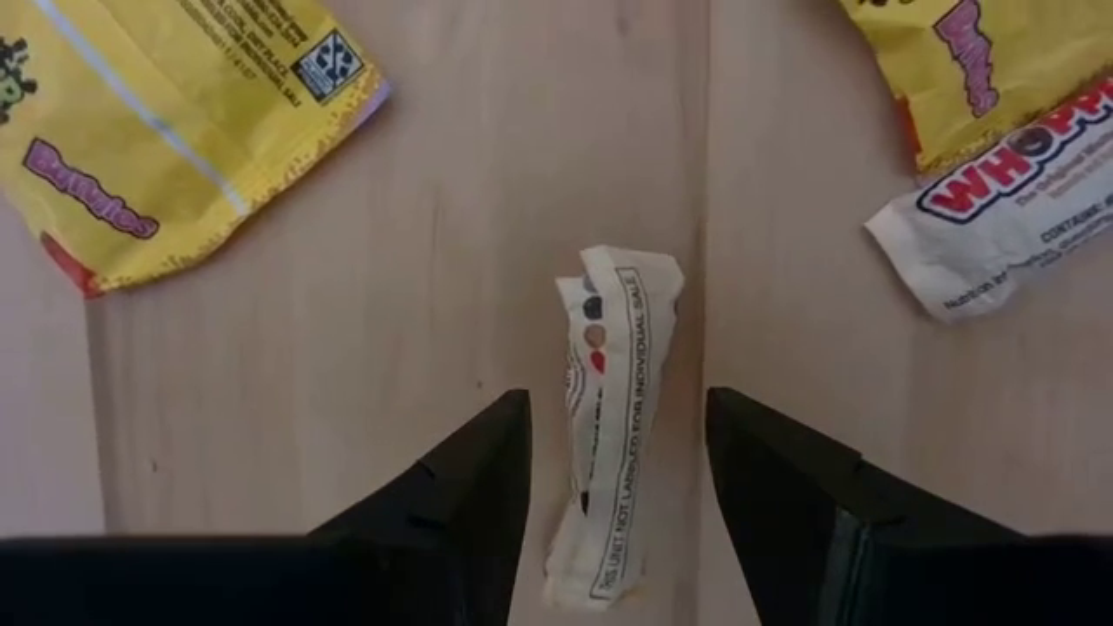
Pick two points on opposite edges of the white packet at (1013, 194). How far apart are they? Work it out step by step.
Real size ≈ 2.5 cm
Opposite edges: (989, 152), (1053, 263)
Apparent size = √((1053 − 989)² + (263 − 152)²) = 128 px
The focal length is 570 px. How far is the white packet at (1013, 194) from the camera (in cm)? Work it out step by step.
Depth = focal length × real size ÷ apparent size = 570 × 2.5 ÷ 128 = 11.1 cm
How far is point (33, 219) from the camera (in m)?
0.11
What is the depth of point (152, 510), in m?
0.13
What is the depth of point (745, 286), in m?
0.12
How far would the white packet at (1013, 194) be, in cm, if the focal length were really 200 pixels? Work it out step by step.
Depth = focal length × real size ÷ apparent size = 200 × 2.5 ÷ 128 = 3.9 cm
